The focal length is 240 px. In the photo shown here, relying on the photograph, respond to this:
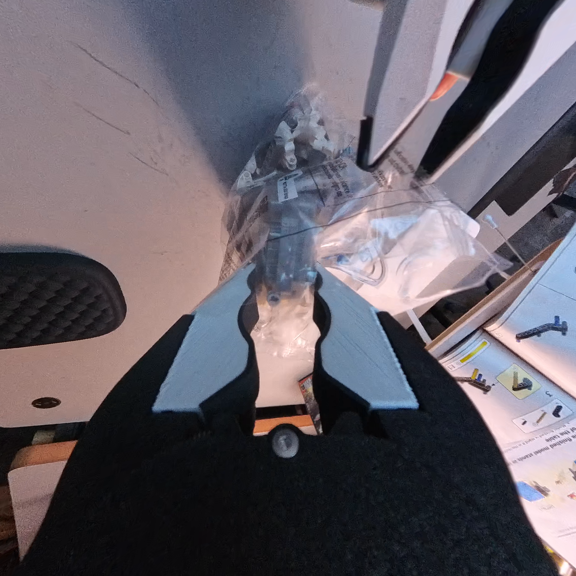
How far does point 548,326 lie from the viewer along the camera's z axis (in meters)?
0.26

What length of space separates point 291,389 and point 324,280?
2.037 feet

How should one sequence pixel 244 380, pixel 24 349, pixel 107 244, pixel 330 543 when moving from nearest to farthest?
pixel 330 543 < pixel 244 380 < pixel 107 244 < pixel 24 349

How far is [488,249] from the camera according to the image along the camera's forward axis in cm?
50.4

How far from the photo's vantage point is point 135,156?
0.731ft

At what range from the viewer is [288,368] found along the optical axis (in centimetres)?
58.1

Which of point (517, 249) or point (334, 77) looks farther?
point (517, 249)

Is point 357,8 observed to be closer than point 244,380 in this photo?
No

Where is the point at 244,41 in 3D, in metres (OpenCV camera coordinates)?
(-0.035, -0.199, 0.195)

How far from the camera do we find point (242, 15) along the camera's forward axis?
0.19 meters

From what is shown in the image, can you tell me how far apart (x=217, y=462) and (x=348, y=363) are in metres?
0.04

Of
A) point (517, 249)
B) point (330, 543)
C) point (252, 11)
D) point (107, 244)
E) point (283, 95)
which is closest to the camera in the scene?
point (330, 543)

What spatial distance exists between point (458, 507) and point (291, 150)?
18.8cm

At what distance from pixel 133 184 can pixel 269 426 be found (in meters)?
0.63

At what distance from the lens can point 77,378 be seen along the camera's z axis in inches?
15.06

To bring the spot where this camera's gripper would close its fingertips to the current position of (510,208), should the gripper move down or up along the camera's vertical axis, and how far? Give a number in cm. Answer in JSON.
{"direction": "up", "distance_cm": 13.0}

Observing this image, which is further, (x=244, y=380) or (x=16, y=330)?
(x=16, y=330)

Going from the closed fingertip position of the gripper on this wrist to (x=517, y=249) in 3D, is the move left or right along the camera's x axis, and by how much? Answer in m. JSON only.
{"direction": "right", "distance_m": 1.805}

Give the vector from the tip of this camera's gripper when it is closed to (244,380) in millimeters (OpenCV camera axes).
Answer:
(-13, 41, -83)

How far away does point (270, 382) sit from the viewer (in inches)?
23.46

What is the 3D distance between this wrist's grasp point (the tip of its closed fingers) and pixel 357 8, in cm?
23.3

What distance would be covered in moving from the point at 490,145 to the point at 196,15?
0.38m

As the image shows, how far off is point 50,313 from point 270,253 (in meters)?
0.31

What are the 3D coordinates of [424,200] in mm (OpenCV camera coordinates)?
(74, -48, 132)

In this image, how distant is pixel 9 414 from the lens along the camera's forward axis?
1.278ft

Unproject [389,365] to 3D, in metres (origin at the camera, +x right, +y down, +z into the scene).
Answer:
(0.031, 0.024, 0.074)

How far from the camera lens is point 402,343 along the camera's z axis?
82 millimetres
